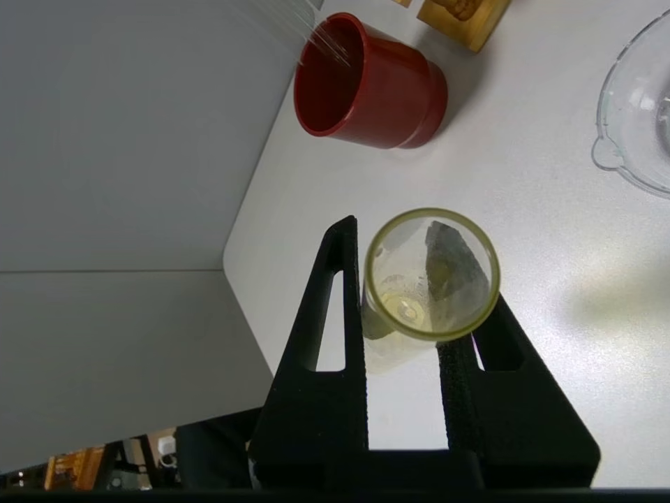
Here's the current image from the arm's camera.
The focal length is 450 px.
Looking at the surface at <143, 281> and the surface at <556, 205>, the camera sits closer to the surface at <556, 205>.
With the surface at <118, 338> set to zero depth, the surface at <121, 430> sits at 170 mm.
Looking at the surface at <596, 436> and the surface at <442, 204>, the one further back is the surface at <442, 204>.
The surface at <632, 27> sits 237 mm from the camera.
